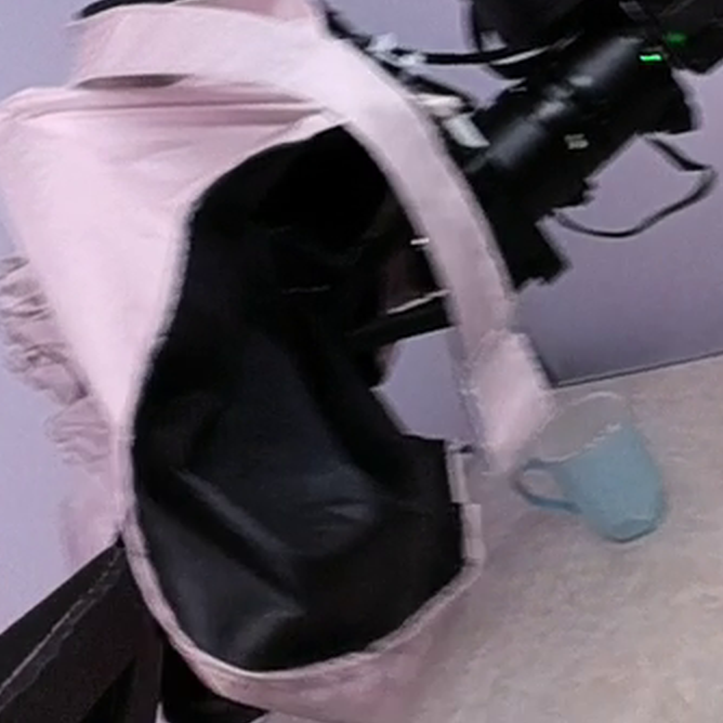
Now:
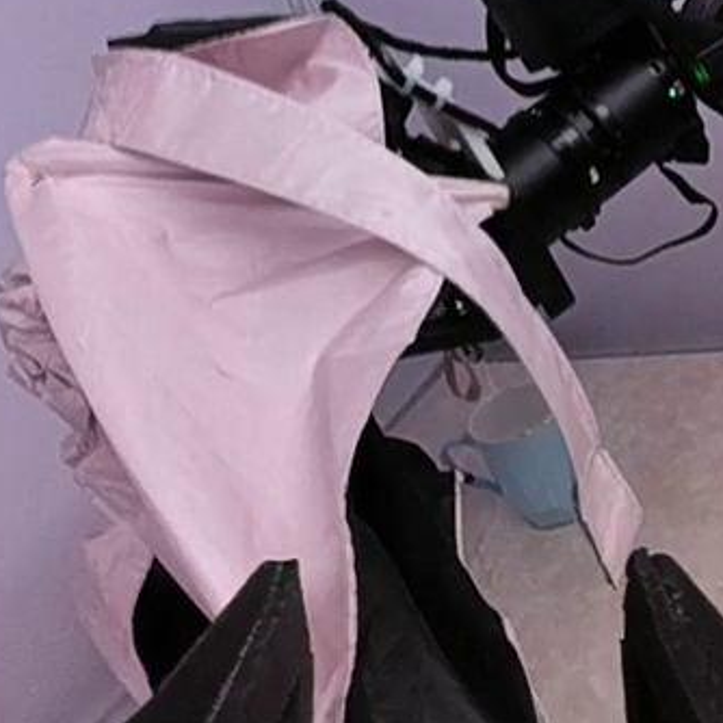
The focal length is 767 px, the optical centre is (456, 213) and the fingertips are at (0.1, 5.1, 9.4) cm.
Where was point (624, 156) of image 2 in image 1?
[609, 124]
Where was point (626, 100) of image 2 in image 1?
[605, 69]
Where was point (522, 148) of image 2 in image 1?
[505, 124]
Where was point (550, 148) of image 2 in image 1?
[531, 121]
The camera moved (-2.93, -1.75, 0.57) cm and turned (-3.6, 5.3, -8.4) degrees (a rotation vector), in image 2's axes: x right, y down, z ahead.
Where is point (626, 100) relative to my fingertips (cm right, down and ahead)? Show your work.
In image 1: (605, 69)
Lens distortion: small
Without the rotation = (605, 69) rotated by (3.6, -5.3, 8.4) degrees = (557, 39)
Disparity in x = 557 - 626 = -69 px
Pixels from centre = 557 - 456 = 101 px
Depth = (focal length * move right - pixels from centre * move ahead) / disparity = (767 * (-2.93) - 101 * 0.57) / (-69) = (-2247.31 - 57.57) / (-69) = -2304.88 / (-69) = 33.4 cm
Right of the camera ≈ 7.6 cm
Down from the camera ≈ -5.1 cm
Offset = (right, down, depth) - fingertips = (7.6, -5.1, 33.4) - (0.1, 5.1, 9.4) = (7.5, -10.2, 24.0) cm
Would the fingertips close on that exact spot? no
